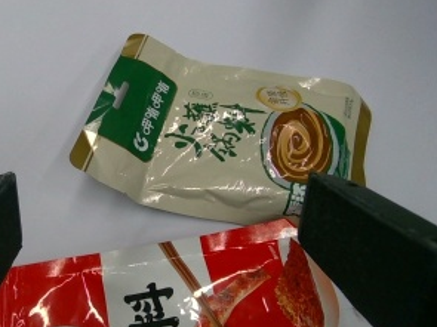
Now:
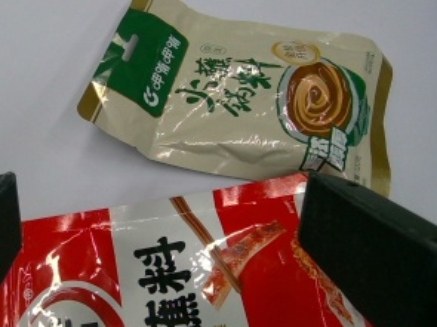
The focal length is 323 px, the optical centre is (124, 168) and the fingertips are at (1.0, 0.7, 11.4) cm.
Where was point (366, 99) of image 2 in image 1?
[346, 144]
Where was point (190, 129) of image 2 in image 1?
[178, 174]
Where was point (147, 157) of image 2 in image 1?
[137, 202]
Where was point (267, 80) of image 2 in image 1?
[251, 126]
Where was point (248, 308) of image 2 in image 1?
out of view
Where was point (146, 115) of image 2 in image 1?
[136, 161]
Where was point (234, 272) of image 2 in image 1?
[221, 320]
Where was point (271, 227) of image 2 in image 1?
[256, 273]
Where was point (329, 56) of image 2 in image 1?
[310, 102]
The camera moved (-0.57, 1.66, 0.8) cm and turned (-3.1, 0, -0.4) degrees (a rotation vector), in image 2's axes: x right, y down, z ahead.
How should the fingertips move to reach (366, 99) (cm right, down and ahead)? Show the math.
Match in image 1: (346, 144)
Lens distortion: small
Without the rotation = (346, 144) rotated by (3.1, 0, 0.4) degrees = (347, 128)
Shift in y = 128 - 99 = 29 px
Pixels from centre = 128 - 168 = -40 px
Depth = (focal length * move down - pixels from centre * move ahead) / shift = (323 * 1.66 - (-40) * 0.8) / 29 = (536.18 - (-32)) / 29 = 568.18 / 29 = 19.6 cm
Right of the camera: about 14.9 cm
Down from the camera: about -4.3 cm
From the fingertips = (right, down, depth) - fingertips = (14.9, -4.3, 19.6) - (1.0, 0.7, 11.4) = (13.9, -5.0, 8.2) cm
Is that point where the fingertips would close? no
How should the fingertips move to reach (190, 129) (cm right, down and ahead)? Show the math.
Match in image 1: (178, 174)
Lens distortion: small
Without the rotation = (178, 174) rotated by (3.1, 0, 0.4) degrees = (178, 157)
Shift in y = 157 - 129 = 28 px
Pixels from centre = 157 - 168 = -11 px
Depth = (focal length * move down - pixels from centre * move ahead) / shift = (323 * 1.66 - (-11) * 0.8) / 28 = (536.18 - (-8.8)) / 28 = 544.98 / 28 = 19.5 cm
Right of the camera = (x - centre x) * depth / focal length = (190 - 124) * 19.5 / 323 = 4.0 cm
Down from the camera = (y - centre y) * depth / focal length = (129 - 168) * 19.5 / 323 = -2.4 cm
From the fingertips = (right, down, depth) - fingertips = (4.0, -2.4, 19.5) - (1.0, 0.7, 11.4) = (3.0, -3.1, 8.1) cm
Is that point where the fingertips would close? no
